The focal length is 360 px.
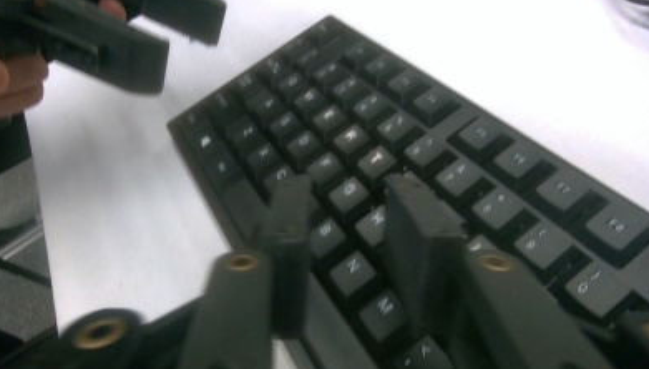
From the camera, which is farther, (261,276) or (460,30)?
(460,30)

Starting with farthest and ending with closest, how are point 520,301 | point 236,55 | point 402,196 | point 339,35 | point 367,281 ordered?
point 236,55, point 339,35, point 367,281, point 402,196, point 520,301

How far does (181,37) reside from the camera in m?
0.299

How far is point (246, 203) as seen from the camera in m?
0.167

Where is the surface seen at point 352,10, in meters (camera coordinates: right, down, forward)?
(0.021, -0.129, 0.265)

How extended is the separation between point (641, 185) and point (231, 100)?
20.0 centimetres

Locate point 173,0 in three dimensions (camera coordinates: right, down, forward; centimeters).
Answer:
(-7.7, -9.3, 18.0)

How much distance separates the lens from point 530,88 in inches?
7.48

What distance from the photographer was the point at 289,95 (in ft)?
0.650

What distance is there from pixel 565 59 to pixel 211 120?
0.650 feet

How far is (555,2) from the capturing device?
222 millimetres

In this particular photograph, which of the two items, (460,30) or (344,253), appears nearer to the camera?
(344,253)

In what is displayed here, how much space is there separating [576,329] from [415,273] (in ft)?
0.099

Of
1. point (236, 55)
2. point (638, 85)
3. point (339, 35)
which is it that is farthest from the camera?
point (236, 55)

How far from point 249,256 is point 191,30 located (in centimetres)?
16.2

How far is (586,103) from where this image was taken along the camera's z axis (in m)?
0.177

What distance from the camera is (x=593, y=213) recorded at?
0.413ft

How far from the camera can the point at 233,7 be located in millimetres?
308

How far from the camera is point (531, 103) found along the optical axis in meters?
0.184

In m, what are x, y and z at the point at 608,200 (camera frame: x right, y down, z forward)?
(0.100, 0.006, 0.128)

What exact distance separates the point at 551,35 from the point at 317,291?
19.6 centimetres

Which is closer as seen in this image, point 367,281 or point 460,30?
point 367,281

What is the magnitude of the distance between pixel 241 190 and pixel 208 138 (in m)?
0.044
